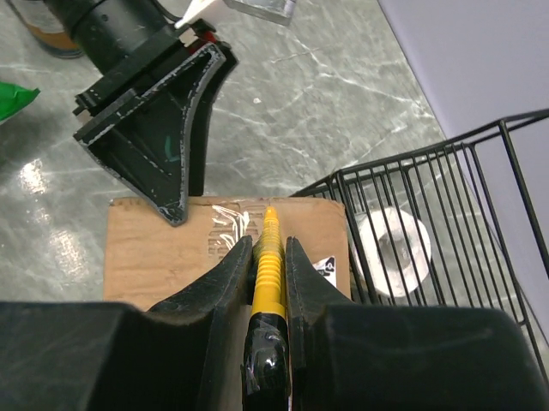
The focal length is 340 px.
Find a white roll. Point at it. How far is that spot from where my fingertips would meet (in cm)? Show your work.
Where the fingertips would meet: at (268, 245), depth ≈ 14.9 cm
White roll: at (380, 240), depth ≈ 37.6 cm
Forward = object depth − fingertip depth = 37.6 − 14.9 = 22.7 cm
Right of the fingertips ≈ 11.6 cm
Down from the fingertips ≈ 2.3 cm
Total distance = √(forward² + right² + down²) = √(22.7² + 11.6² + 2.3²) = 25.6 cm
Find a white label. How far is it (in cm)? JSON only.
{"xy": [39, 14], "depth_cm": 34.2}
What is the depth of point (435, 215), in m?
0.530
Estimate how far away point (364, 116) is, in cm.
52.0
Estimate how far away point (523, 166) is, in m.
0.475
